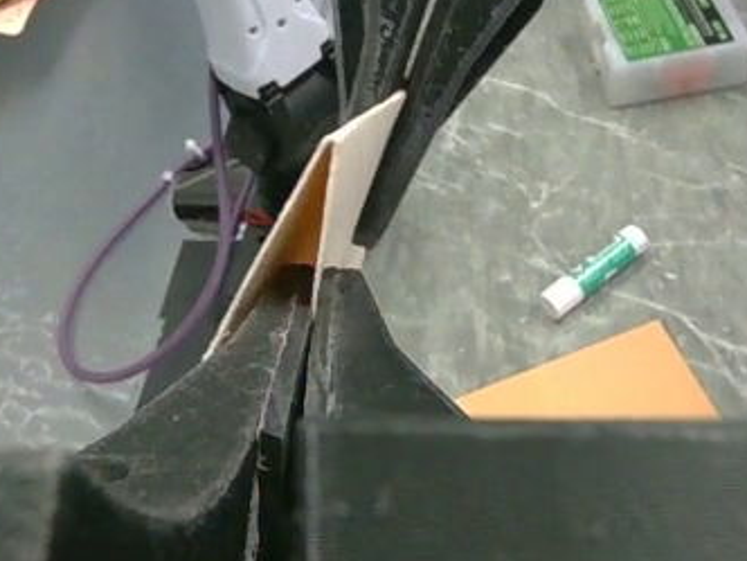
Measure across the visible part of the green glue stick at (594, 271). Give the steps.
Physical size ≈ 8.4 cm
Endpoints: (545, 310), (643, 234)
Size in pixels = √((643 − 545)² + (310 − 234)²) = 124 px
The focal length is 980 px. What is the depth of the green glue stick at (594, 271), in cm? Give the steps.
Distance = focal length × physical size / size in pixels = 980 × 8.4 / 124 = 66.4 cm
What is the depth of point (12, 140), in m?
0.805
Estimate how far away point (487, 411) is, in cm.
60.1
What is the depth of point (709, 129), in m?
0.717
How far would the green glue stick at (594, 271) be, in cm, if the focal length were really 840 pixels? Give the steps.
Distance = focal length × physical size / size in pixels = 840 × 8.4 / 124 = 56.9 cm
